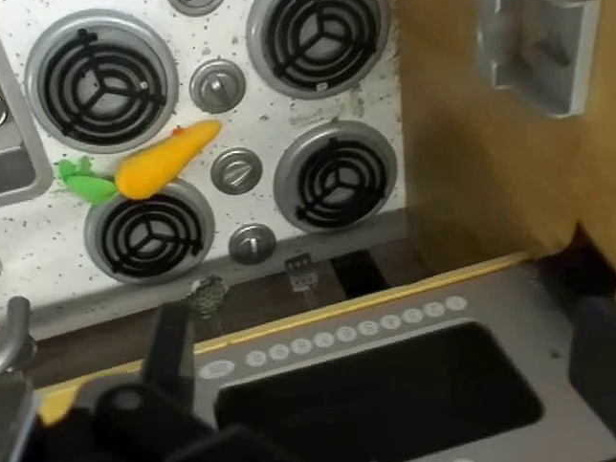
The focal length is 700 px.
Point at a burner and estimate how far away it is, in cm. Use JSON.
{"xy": [100, 67], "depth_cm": 61.3}
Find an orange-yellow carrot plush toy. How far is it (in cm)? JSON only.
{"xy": [156, 163], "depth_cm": 65.6}
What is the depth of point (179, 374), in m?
0.126
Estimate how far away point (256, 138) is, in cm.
69.3
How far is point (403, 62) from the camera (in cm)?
64.3
